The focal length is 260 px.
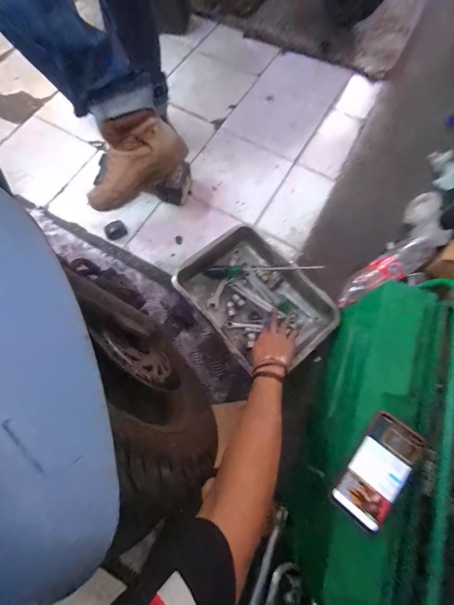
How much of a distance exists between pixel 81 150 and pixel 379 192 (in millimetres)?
1006

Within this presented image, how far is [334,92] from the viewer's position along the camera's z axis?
100.6 centimetres

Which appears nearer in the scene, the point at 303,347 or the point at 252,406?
the point at 252,406

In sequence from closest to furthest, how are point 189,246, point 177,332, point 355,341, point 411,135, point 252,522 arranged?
point 252,522, point 355,341, point 177,332, point 189,246, point 411,135

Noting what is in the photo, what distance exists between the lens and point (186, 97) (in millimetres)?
1021

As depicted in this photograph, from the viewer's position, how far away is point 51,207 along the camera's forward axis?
0.850m

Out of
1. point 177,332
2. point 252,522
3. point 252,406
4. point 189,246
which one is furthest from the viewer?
point 189,246

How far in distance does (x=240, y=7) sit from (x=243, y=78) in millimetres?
309

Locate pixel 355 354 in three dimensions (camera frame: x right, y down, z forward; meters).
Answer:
(0.284, 0.114, 0.585)

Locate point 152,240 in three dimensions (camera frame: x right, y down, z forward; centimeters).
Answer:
(-22.7, -18.8, 80.1)

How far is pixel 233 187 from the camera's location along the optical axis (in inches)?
33.99

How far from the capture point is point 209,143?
0.922 metres

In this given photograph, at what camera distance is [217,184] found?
0.870m

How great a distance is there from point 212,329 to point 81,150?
762 mm

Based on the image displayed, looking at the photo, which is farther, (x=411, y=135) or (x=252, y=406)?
(x=411, y=135)

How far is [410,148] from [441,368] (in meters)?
0.868

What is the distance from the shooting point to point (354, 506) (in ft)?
1.329

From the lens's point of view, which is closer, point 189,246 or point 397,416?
point 397,416

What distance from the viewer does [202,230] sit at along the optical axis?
80.9 centimetres

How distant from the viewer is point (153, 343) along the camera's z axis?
46.0cm

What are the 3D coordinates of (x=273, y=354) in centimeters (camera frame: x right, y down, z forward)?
(9.5, 10.7, 54.3)

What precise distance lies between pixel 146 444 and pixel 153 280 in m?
0.530

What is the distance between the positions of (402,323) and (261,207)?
521 millimetres
